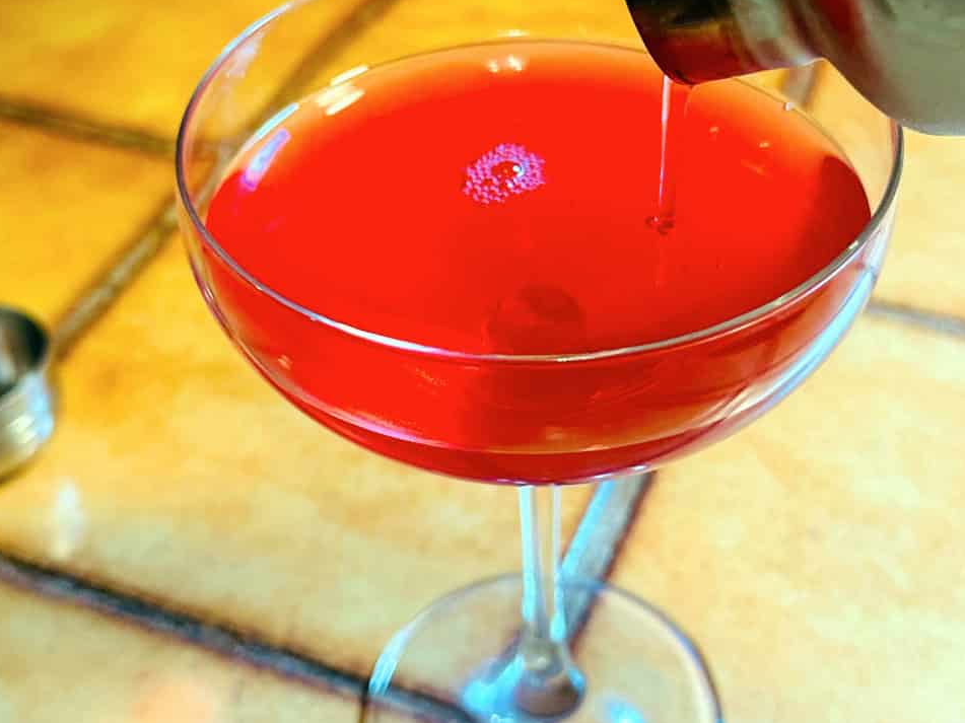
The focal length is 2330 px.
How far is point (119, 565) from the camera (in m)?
0.43
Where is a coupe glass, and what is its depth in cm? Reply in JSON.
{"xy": [542, 646], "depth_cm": 42.1}
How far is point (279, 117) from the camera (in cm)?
41.1
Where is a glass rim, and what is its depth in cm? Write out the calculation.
Location: (502, 354)
Endpoints: (186, 106), (838, 272)
Span in the image = √((838 − 186)² + (272 − 106)²) = 673 px
True span ≈ 9.7 cm
Depth = focal length × true span / span in the image = 2330 × 9.7 / 673 = 33.6 cm
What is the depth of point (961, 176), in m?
0.52
